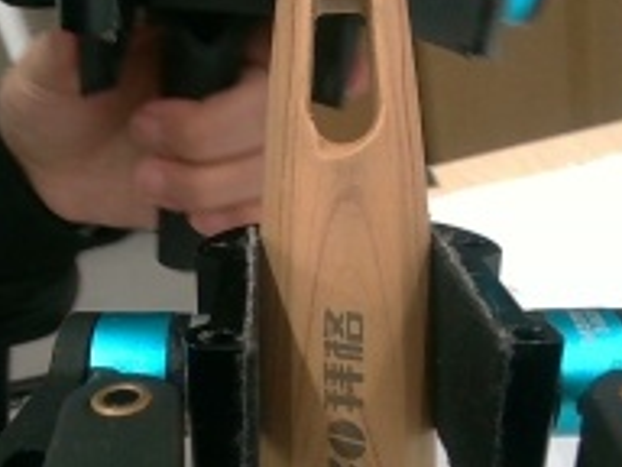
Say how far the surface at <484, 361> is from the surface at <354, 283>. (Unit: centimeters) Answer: The vector from the surface at <484, 361> to the surface at <354, 283> has a length of 1.9 centimeters.
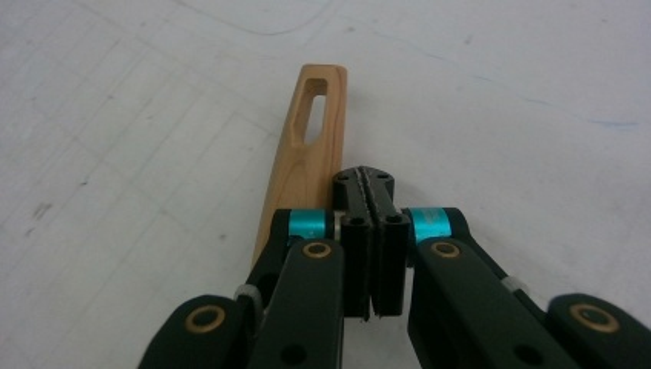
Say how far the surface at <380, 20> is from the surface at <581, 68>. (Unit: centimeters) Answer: The vector from the surface at <380, 20> to the surface at <581, 68> has a length of 7.7 centimeters.
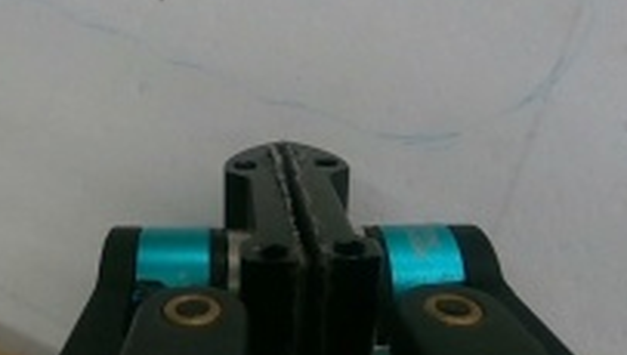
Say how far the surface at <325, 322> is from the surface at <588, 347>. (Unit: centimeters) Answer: The vector from the surface at <325, 322> to the surface at <588, 347> has a length of 5.6 centimeters.
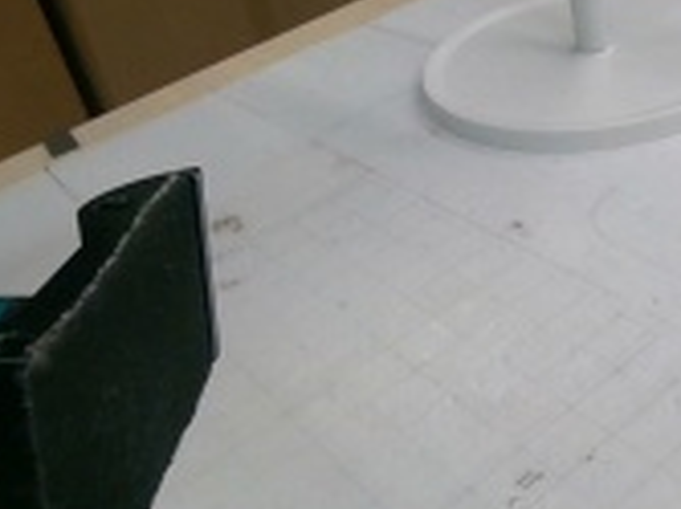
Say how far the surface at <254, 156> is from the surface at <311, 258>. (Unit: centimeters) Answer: The vector from the surface at <254, 156> to the surface at <311, 258> has a length of 12.8 centimeters.
